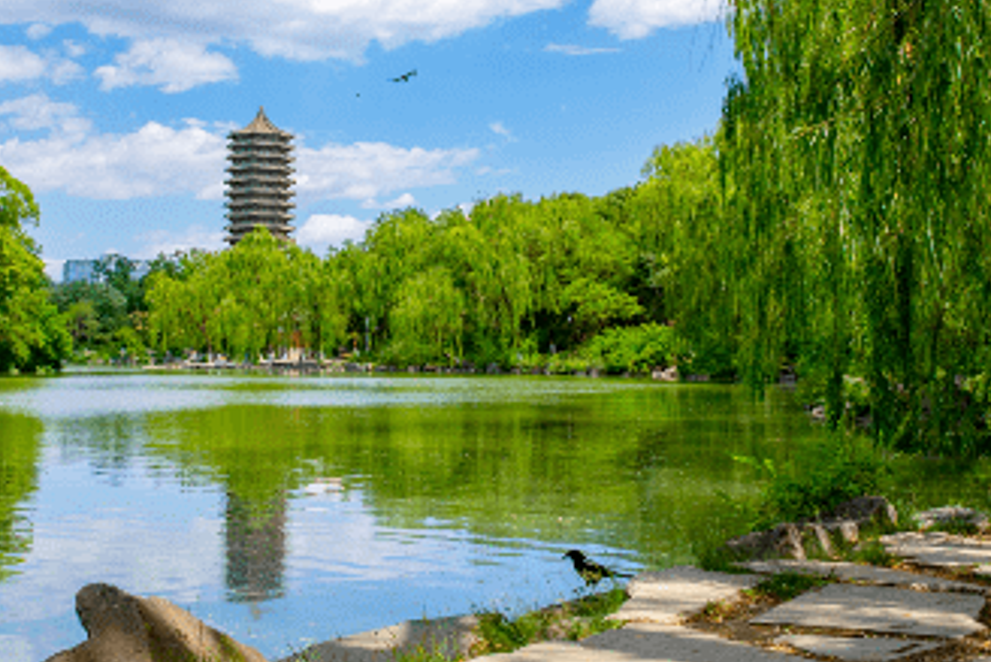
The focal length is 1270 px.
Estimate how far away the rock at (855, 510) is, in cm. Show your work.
Endpoints: (822, 518), (897, 519)
Physical size ≈ 39.8 cm
Size in the image = √((897 - 822)² + (519 - 518)²) = 75 px
Depth = focal length · physical size / size in the image = 1270 · 39.8 / 75 = 673.9 cm
